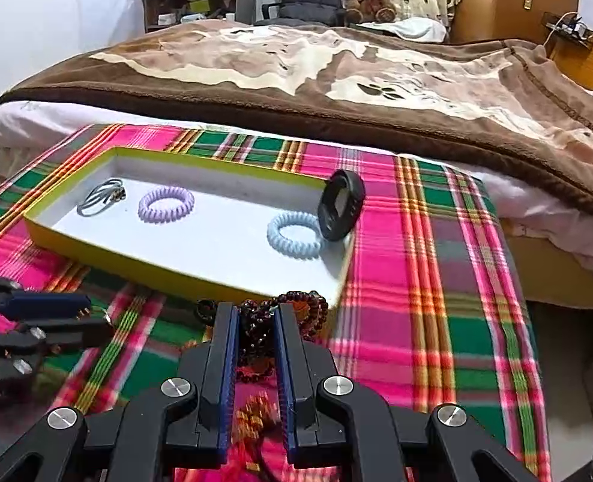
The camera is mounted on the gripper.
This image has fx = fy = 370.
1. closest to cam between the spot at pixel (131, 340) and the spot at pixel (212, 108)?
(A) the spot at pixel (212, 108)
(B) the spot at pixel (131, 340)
(B) the spot at pixel (131, 340)
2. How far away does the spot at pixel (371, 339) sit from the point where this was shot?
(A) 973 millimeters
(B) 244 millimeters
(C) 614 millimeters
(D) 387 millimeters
(B) 244 millimeters
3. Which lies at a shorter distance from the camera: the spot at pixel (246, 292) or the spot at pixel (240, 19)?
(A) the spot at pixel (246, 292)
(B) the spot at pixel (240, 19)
(A) the spot at pixel (246, 292)
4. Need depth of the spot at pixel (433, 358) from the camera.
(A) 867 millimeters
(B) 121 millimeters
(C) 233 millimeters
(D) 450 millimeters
(C) 233 millimeters
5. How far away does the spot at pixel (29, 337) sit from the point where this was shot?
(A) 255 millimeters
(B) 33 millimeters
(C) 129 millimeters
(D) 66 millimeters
(C) 129 millimeters
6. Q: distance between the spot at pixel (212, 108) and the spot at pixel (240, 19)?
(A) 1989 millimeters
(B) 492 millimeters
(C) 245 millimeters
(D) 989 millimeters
(A) 1989 millimeters
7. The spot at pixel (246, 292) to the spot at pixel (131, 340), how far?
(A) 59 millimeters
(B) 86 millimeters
(B) 86 millimeters
